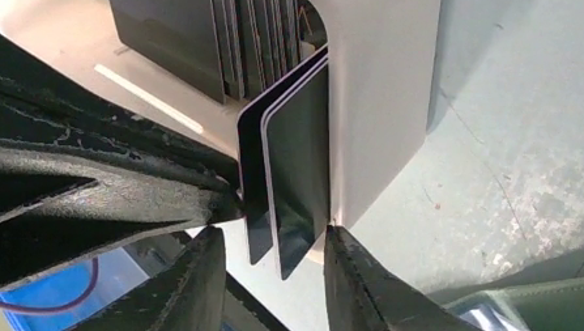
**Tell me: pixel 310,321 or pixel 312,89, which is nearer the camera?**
pixel 312,89

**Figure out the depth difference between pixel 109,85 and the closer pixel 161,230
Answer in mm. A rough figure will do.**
128

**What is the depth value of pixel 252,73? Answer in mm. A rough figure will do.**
219

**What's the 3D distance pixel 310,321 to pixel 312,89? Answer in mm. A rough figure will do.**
256

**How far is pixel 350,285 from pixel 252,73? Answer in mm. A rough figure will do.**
134

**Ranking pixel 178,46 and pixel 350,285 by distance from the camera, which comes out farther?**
pixel 178,46

